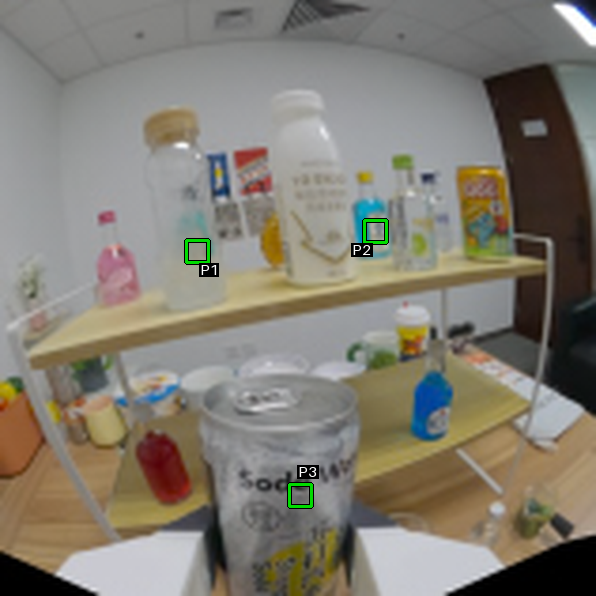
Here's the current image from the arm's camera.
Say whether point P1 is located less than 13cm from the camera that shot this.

No.

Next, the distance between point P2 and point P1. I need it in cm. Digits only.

20.4

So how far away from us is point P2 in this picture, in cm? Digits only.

34.2

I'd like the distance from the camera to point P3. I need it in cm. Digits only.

7.5

